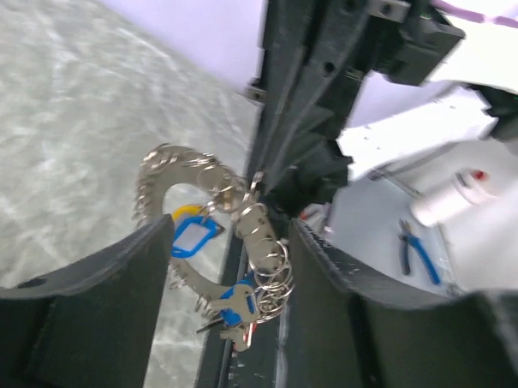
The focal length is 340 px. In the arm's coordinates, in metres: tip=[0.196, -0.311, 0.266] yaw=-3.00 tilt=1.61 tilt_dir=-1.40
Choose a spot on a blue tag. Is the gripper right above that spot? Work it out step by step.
Blue tag: pixel (194, 235)
Going straight down, the gripper lands at: (99, 356)
Offset right in the image ≈ 0.003 m
Offset up in the image ≈ 0.022 m
Image right, in the arm's axes = (cos(yaw), sin(yaw)) = (cos(-3.00), sin(-3.00)) = (-0.990, -0.141)
Image up, in the arm's axes = (-sin(yaw), cos(yaw)) = (0.141, -0.990)
Move = offset right * image right + offset up * image up = 0.003 * (-0.990, -0.141) + 0.022 * (0.141, -0.990) = (0.000, -0.022) m
Target = tip + move = (0.196, -0.311) + (0.000, -0.022) = (0.196, -0.333) m
Distance to move = sqrt(0.000^2 + (-0.022)^2) = 0.022 m
Lined up (within 0.02 m)? 0.022 >= 0.02, so no
